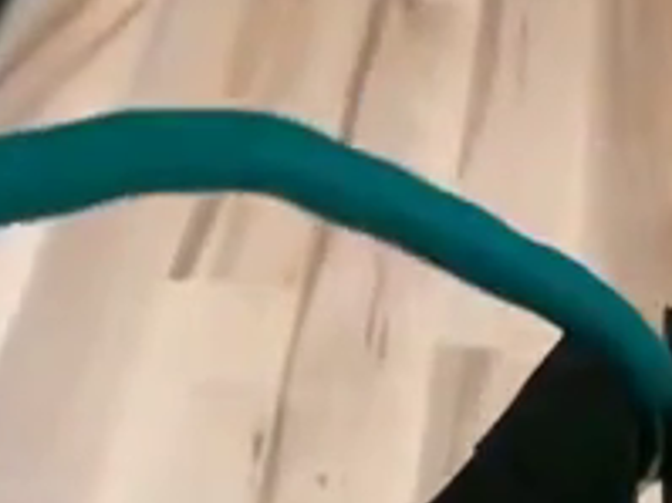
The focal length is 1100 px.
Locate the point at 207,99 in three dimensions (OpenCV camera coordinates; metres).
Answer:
(-0.045, -0.056, 0.410)

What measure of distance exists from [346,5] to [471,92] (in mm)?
68

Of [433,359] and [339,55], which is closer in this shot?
[433,359]

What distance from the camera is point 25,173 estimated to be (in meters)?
0.070

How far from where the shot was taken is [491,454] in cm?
7.5

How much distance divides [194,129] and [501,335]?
0.278 meters

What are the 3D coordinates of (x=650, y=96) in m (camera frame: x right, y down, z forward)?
(0.117, -0.058, 0.393)

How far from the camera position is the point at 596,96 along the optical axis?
15.56 inches

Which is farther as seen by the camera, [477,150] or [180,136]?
[477,150]

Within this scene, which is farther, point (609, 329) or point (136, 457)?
point (136, 457)

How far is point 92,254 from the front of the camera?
1.222 feet

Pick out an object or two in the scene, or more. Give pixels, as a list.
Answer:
- cord (109,163)

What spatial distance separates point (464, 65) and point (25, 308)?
175mm

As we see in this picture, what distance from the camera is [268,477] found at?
0.322 m

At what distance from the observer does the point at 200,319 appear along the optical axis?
0.355m

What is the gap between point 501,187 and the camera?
375 millimetres

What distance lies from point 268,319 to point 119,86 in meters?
0.120

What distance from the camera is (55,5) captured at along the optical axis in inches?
17.49
